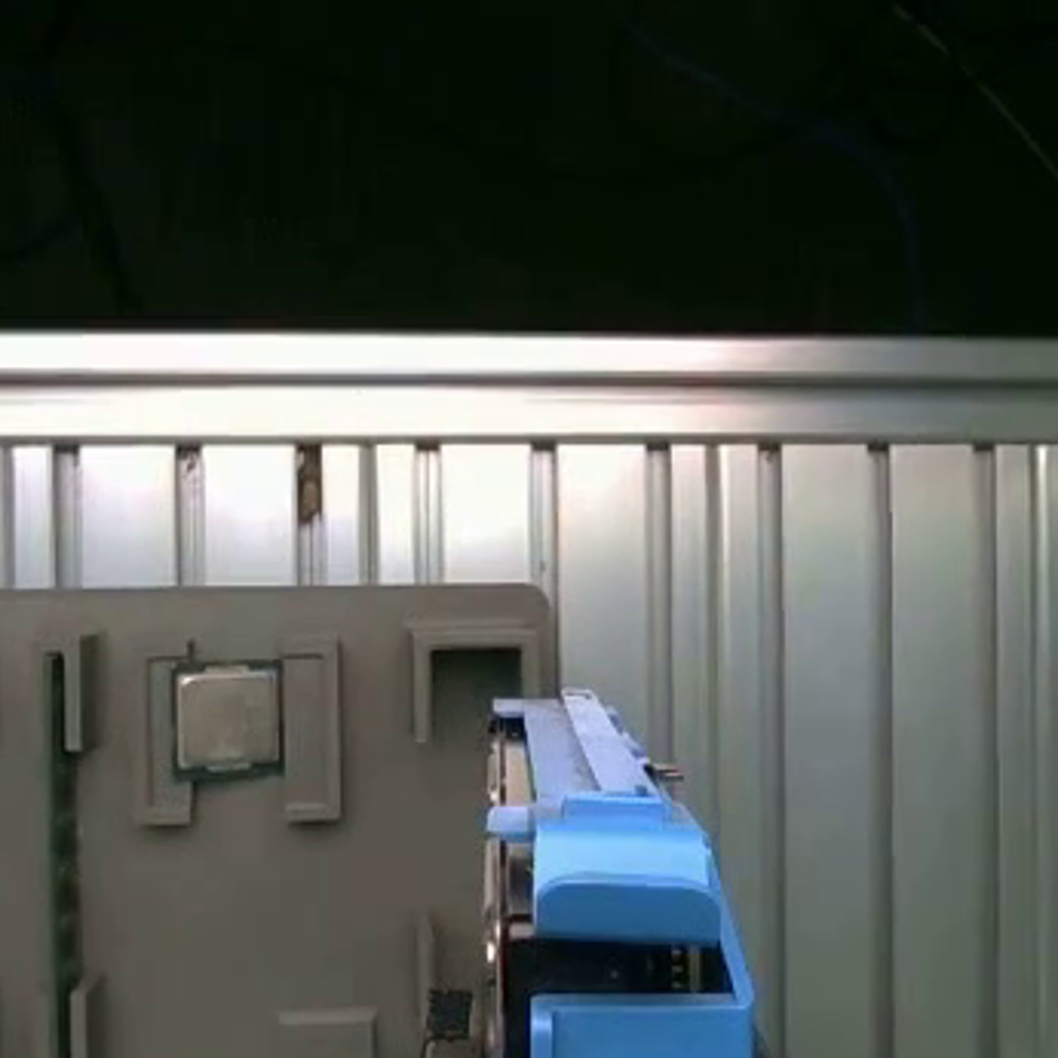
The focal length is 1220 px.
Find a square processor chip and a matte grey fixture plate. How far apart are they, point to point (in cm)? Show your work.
Square processor chip: pixel (225, 722), depth ≈ 39.1 cm
Matte grey fixture plate: pixel (203, 872), depth ≈ 39.8 cm
Gap in the image plane ≈ 5.1 cm
Depth gap = 39.8 - 39.1 = 0.7 cm
Distance = √(gap in the image plane² + depth gap²) = √(5.1² + 0.7²) = 5.1 cm
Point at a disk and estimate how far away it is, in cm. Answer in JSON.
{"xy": [617, 1056], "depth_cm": 10.8}
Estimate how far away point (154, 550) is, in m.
0.405
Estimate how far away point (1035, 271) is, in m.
1.324
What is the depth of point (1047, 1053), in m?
0.442
